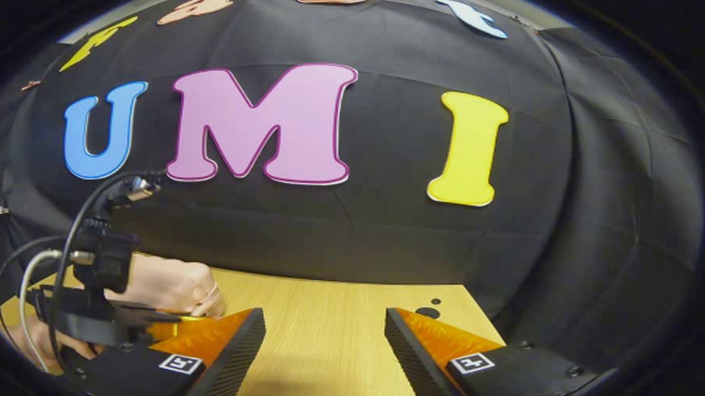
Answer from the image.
The range from the camera to the point at (457, 177) is 19.9 inches.
From the lens, the point at (428, 123) is about 18.6 inches away.
Straight-line distance, the point at (316, 188) to the point at (314, 326): 12.2 inches.
The range from the camera to the point at (228, 247) is 20.8 inches.
Measured from the camera, the point at (316, 188) is 19.2 inches away.
The depth of the point at (314, 326) is 16.9 inches.
